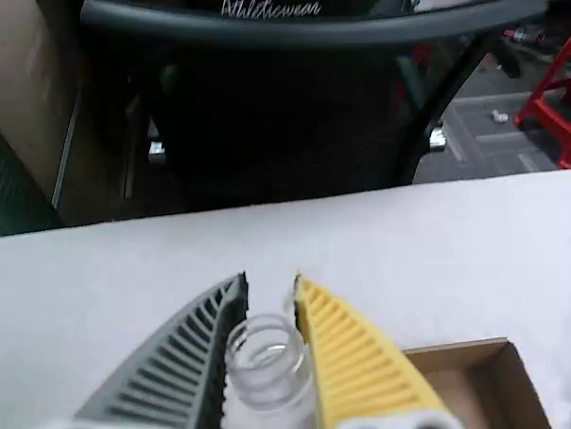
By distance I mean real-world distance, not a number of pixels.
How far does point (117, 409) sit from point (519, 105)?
82.02 inches

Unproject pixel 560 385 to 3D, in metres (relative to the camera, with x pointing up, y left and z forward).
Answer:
(-0.156, -0.251, 0.387)

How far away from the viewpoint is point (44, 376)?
1.274ft

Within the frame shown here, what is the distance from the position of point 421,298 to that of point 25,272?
1.382ft

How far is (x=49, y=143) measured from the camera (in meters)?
1.082

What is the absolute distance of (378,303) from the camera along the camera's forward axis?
0.442 m

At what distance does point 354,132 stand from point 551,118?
139.0 cm

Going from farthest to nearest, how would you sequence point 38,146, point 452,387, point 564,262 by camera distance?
point 38,146
point 564,262
point 452,387

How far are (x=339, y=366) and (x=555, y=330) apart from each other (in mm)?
422

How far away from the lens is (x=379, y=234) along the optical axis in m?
0.501

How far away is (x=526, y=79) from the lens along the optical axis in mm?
1937

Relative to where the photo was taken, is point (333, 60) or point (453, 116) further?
point (453, 116)

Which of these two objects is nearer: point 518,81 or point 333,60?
point 333,60

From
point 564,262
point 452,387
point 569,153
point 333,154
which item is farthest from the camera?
point 569,153

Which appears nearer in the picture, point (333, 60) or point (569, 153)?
point (333, 60)

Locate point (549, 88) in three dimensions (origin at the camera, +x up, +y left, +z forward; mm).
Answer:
(520, -1093, 1774)

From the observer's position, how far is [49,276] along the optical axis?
1.503ft

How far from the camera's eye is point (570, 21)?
214.3 cm

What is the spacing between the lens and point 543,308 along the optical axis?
17.25 inches

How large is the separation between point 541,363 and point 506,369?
74mm

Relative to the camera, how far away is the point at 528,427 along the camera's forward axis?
33.2cm

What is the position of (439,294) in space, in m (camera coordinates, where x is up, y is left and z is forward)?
(-0.084, -0.162, 0.449)

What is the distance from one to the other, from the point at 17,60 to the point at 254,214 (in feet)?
2.595
